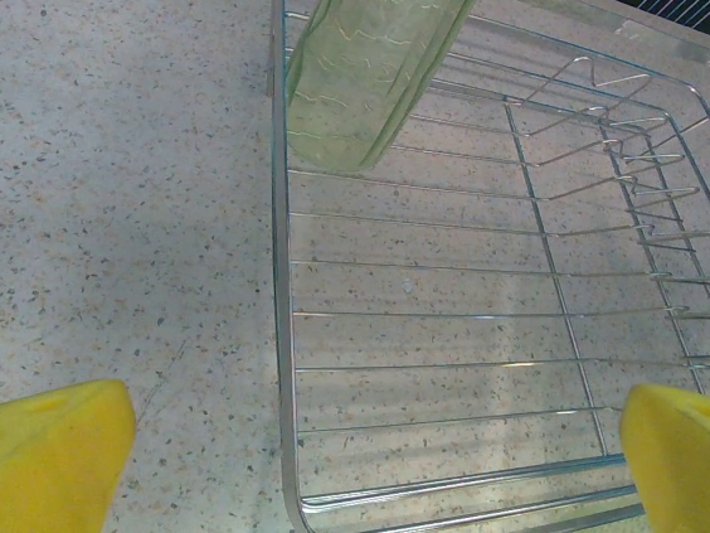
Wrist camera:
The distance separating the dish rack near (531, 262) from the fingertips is 0.31 metres.
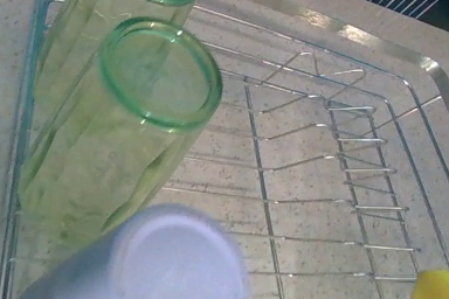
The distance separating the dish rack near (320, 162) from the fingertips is 0.41 metres.
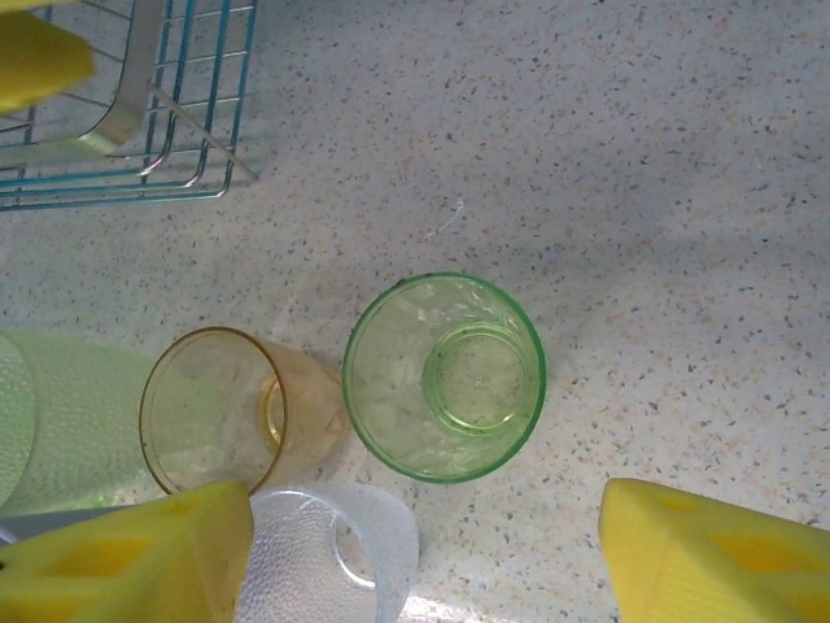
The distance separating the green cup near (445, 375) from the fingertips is 0.16 metres.
